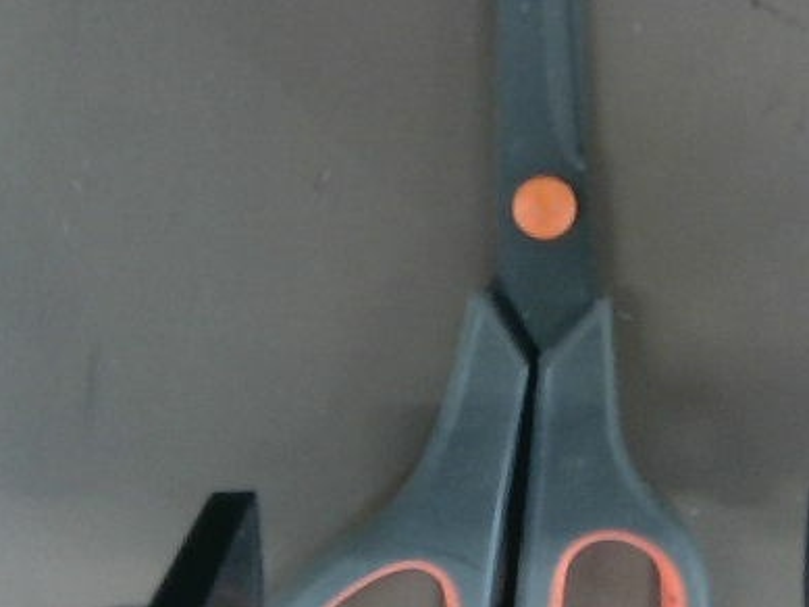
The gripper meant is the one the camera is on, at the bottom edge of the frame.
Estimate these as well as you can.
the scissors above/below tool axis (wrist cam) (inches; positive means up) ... 1
